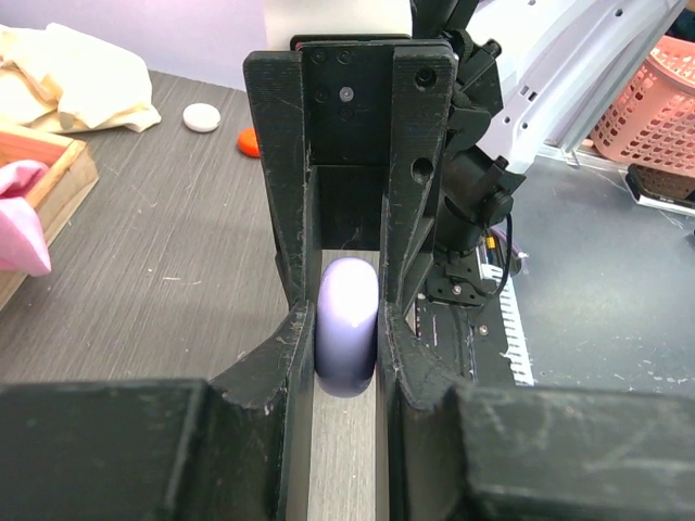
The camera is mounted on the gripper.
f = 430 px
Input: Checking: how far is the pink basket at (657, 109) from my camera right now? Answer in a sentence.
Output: Along the camera's viewing axis, the pink basket at (657, 109) is 68.5 cm out.
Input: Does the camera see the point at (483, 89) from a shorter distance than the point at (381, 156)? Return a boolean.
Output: False
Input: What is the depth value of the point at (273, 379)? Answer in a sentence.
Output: The point at (273, 379) lies at roughly 8.0 cm from the camera.
